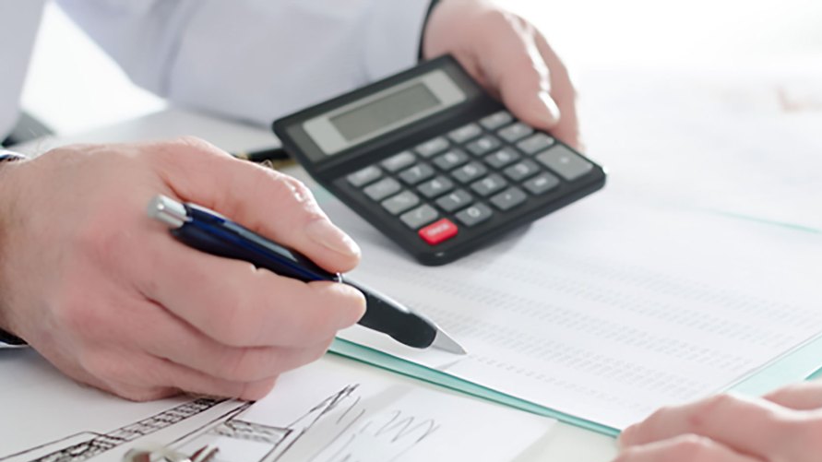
**Find the depth of the black pen on desk at [291, 266].**
560 mm

**please estimate depth for the calculator keypad**
726 mm

**Range to the sheet of paper at [628, 305]?**
641 mm

**Checking: how far is pixel [55, 239] from my camera right now?**
575 mm

**Where along the depth axis is pixel [511, 262], counting from the camera?**
693 mm

**Which one's further back, pixel [74, 340] or pixel [530, 200]?**
pixel [530, 200]

**If you stretched a string from the sheet of paper at [628, 305] straight to the black pen on desk at [291, 266], how long would it be?**
159 mm

